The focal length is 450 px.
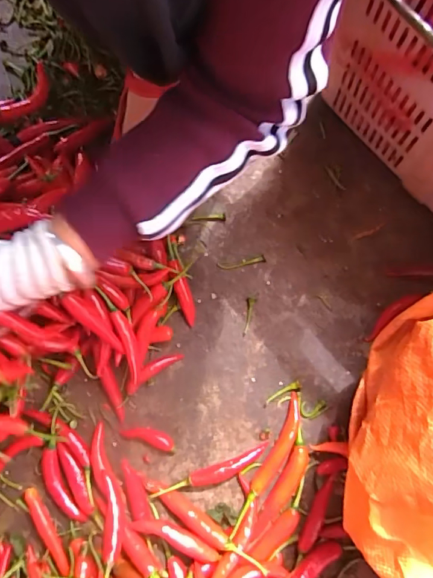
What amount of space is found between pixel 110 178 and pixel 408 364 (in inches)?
11.14

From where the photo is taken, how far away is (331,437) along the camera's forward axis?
531mm

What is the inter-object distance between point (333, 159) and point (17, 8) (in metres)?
0.50

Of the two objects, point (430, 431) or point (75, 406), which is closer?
point (430, 431)

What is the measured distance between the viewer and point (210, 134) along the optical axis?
337mm

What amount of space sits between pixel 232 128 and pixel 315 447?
0.38 metres

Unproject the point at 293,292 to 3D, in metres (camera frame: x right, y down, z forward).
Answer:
(0.096, 0.004, 0.565)

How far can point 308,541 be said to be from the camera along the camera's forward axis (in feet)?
1.64

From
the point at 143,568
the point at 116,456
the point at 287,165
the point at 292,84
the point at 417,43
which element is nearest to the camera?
the point at 292,84

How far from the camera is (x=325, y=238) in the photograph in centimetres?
58.3

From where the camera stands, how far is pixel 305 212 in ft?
1.93

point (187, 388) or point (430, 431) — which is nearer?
point (430, 431)

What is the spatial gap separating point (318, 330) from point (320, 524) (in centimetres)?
21.8

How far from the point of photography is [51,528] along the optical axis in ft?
1.66

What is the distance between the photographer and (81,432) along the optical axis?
21.10 inches

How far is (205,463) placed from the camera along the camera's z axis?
52.9 centimetres

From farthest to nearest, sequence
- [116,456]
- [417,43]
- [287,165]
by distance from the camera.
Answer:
1. [287,165]
2. [116,456]
3. [417,43]

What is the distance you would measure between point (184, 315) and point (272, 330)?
0.363 feet

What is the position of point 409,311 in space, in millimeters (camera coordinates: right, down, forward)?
(176, 21, 410)

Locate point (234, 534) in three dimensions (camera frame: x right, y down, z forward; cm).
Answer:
(2.0, 26.9, 49.6)

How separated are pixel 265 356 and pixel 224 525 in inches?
7.62

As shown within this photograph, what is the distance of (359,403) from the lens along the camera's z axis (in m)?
0.47

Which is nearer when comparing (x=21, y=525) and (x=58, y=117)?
(x=21, y=525)
